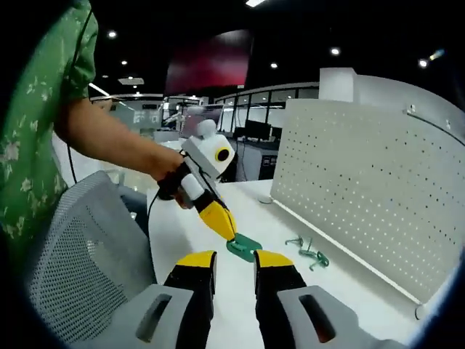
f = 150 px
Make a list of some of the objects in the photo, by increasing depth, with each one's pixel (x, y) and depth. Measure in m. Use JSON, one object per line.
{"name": "green plastic plate", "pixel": [243, 246], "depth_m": 0.157}
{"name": "green plastic hook", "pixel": [322, 260], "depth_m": 0.268}
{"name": "green plastic hook", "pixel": [302, 251], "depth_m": 0.303}
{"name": "large red screen", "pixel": [222, 59], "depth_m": 0.564}
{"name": "black computer monitor", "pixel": [238, 132], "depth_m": 2.846}
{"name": "black computer monitor", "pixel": [259, 130], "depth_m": 2.908}
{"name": "black computer monitor", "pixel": [277, 131], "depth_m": 3.774}

